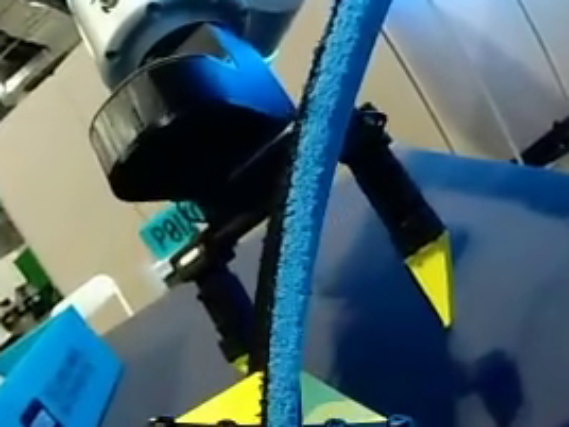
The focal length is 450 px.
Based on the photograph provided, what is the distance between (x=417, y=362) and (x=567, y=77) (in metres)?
2.449

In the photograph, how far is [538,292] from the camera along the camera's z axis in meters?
0.293

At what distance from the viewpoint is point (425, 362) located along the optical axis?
0.311 m

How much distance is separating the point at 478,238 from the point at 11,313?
23.047 ft

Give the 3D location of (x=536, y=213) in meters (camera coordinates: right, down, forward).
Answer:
(0.242, 0.001, 0.385)

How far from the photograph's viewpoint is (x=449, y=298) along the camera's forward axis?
0.591ft

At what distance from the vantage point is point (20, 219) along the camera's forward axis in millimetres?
2438

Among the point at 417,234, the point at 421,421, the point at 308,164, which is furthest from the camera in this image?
the point at 421,421

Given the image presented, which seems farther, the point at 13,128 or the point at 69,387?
the point at 13,128

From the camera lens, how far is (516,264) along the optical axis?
1.116ft

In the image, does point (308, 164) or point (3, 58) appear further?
point (3, 58)

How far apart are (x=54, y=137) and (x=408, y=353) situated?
8.205ft

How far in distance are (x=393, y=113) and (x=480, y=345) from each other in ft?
6.251

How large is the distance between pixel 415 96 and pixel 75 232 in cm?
203.3

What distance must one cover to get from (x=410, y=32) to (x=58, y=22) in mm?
5741

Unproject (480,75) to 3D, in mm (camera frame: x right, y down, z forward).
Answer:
(993, -693, 2041)

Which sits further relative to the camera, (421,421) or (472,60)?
(472,60)

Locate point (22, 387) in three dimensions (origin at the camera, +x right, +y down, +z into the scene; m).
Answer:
(-0.309, 0.208, 0.437)

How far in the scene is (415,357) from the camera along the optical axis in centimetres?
32.2

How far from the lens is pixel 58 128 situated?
2.304 metres

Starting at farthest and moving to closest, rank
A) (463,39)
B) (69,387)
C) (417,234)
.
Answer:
(463,39) → (69,387) → (417,234)

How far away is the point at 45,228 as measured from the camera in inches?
96.67

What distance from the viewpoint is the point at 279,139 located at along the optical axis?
209 millimetres
